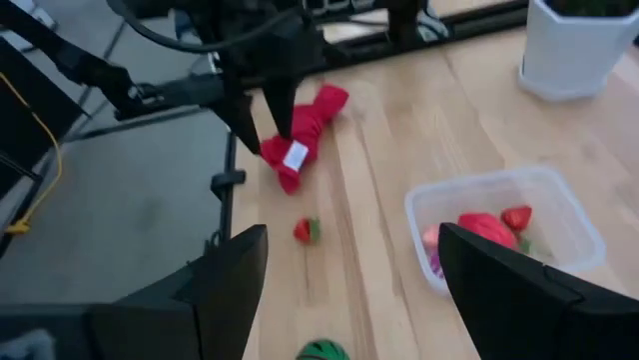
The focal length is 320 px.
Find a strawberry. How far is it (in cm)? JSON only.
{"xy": [515, 215], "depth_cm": 39.2}
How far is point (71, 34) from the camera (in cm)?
307.2
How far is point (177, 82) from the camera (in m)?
0.273
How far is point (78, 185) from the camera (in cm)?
183.0
